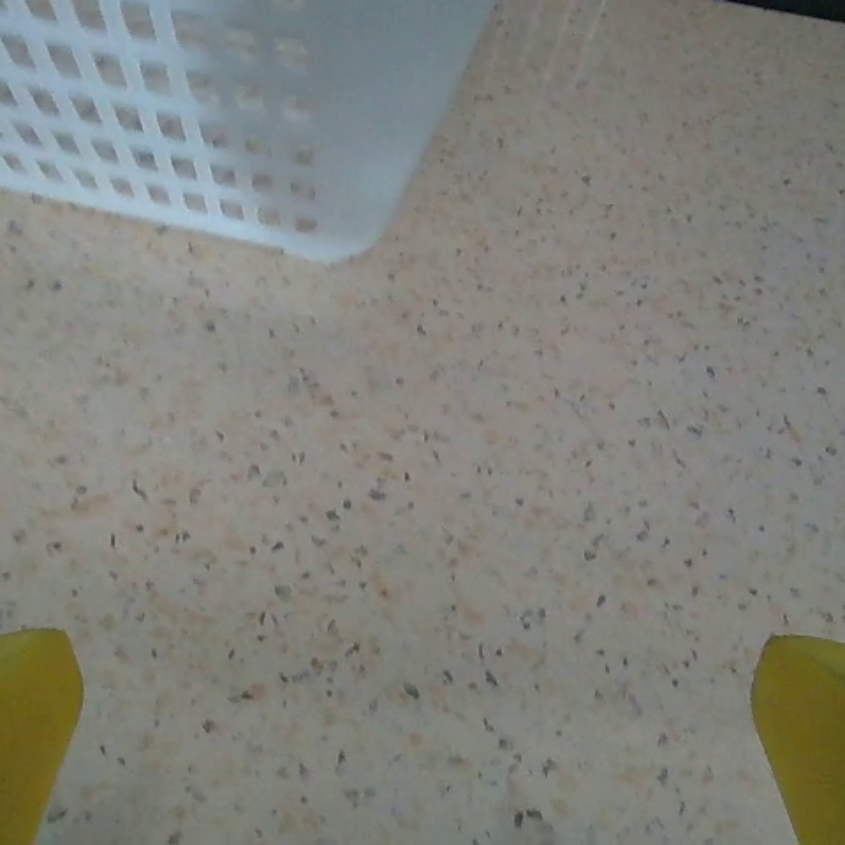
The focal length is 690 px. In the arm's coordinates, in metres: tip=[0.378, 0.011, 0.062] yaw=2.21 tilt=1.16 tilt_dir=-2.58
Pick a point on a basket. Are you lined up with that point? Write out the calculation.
Basket: pixel (194, 106)
Where the gripper would land if it went straight down: (372, 760)
Offset right in the image ≈ -0.052 m
Offset up in the image ≈ 0.120 m
Image right, in the arm's axes = (cos(yaw), sin(yaw)) = (cos(2.21), sin(2.21)) = (-0.597, 0.803)
Image up, in the arm's axes = (-sin(yaw), cos(yaw)) = (-0.803, -0.597)
Move = offset right × image right + offset up × image up = -0.052 × (-0.597, 0.803) + 0.120 × (-0.803, -0.597) = (-0.065, -0.113) m
Target = tip + move = (0.378, 0.011) + (-0.065, -0.113) = (0.313, -0.102) m
Length of the move = √((-0.065)² + (-0.113)²) = 0.130 m
Lined up (within 0.02 m)? 0.130 ≥ 0.02, so no
